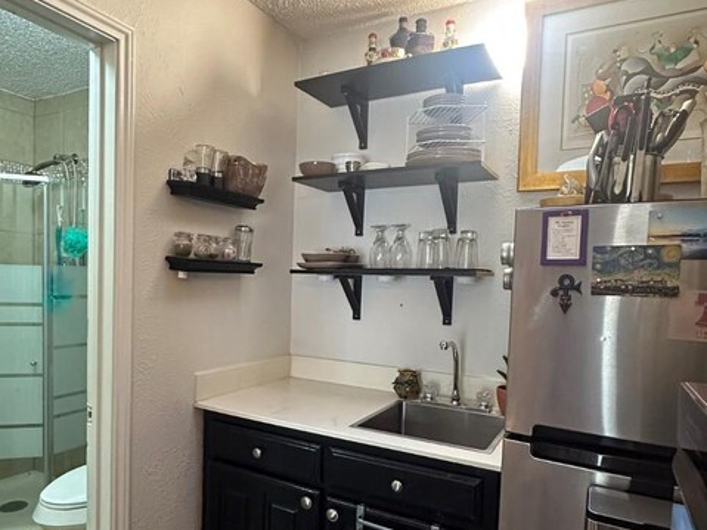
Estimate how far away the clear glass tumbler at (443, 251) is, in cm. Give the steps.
Edge pixels: (442, 229), (442, 268)
True span ≈ 15.4 cm
Span in pixels = 268 - 229 = 39 px
Focal length ≈ 500 px
Depth = focal length * true span / span in pixels = 500 * 15.4 / 39 = 197.4 cm
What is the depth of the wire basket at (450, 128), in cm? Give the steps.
Edge pixels: (409, 128), (482, 128)
True span ≈ 26.3 cm
Span in pixels = 482 - 409 = 73 px
Depth = focal length * true span / span in pixels = 500 * 26.3 / 73 = 180.1 cm
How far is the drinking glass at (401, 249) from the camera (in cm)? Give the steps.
Edge pixels: (401, 223), (401, 269)
True span ≈ 18.6 cm
Span in pixels = 269 - 223 = 46 px
Depth = focal length * true span / span in pixels = 500 * 18.6 / 46 = 202.2 cm
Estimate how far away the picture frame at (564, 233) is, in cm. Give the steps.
Edge pixels: (564, 209), (564, 266)
True span ≈ 13.1 cm
Span in pixels = 266 - 209 = 57 px
Depth = focal length * true span / span in pixels = 500 * 13.1 / 57 = 114.9 cm
